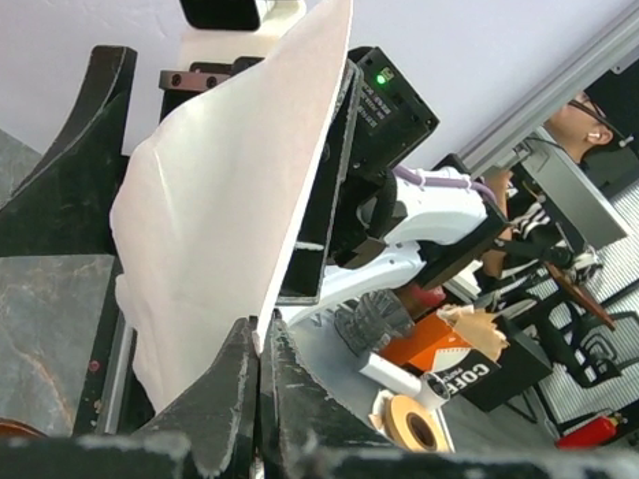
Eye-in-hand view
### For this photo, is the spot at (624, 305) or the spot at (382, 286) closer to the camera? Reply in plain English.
Depth-wise, of the spot at (624, 305) and the spot at (382, 286), the nearer is the spot at (382, 286).

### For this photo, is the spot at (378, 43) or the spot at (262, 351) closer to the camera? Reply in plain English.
Depth-wise, of the spot at (378, 43) and the spot at (262, 351), the nearer is the spot at (262, 351).

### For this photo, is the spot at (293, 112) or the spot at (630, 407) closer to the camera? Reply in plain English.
Depth-wise, of the spot at (293, 112) and the spot at (630, 407), the nearer is the spot at (293, 112).

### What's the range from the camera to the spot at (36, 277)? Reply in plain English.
Measured from the camera, the spot at (36, 277) is 53.7 cm away.

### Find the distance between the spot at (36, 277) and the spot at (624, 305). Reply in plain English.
In the real scene, the spot at (36, 277) and the spot at (624, 305) are separated by 428.4 cm, point to point.

